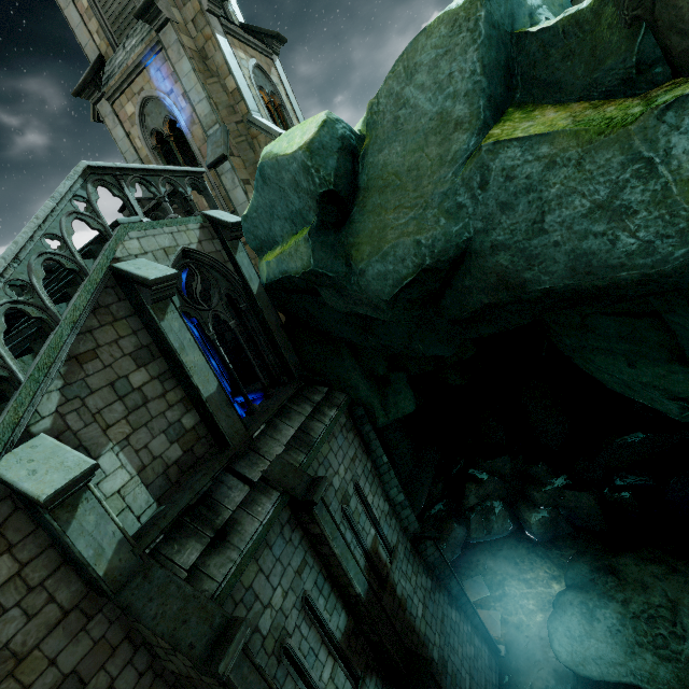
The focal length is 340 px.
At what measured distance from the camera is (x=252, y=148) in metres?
12.9

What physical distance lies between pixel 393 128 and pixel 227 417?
21.5ft

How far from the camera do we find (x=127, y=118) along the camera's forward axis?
13.5 metres

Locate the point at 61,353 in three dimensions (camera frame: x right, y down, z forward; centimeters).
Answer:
(-476, 15, 581)

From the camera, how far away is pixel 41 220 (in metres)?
5.92

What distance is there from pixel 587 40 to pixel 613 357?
732 cm

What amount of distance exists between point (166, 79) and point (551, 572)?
1062 inches

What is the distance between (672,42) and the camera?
311cm

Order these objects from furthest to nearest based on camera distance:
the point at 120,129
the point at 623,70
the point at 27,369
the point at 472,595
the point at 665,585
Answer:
1. the point at 472,595
2. the point at 120,129
3. the point at 665,585
4. the point at 27,369
5. the point at 623,70

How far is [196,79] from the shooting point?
11906mm

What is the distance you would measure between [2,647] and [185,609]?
7.07ft

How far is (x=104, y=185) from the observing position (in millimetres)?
7246

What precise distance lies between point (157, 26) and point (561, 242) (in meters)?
14.9

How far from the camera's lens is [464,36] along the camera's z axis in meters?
4.06

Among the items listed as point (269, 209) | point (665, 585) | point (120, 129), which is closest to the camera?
point (269, 209)

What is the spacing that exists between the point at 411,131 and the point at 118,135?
47.8 ft

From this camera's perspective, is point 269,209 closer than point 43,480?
No

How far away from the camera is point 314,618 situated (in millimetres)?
8023

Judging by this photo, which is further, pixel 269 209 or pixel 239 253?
pixel 239 253

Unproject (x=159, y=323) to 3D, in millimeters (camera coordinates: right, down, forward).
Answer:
(-3783, -430, 7059)

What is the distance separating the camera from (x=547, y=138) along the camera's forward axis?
362 centimetres

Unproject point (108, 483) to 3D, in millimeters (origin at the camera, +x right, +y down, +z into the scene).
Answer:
(-4059, 2395, 5918)

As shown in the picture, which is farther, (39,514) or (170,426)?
(170,426)
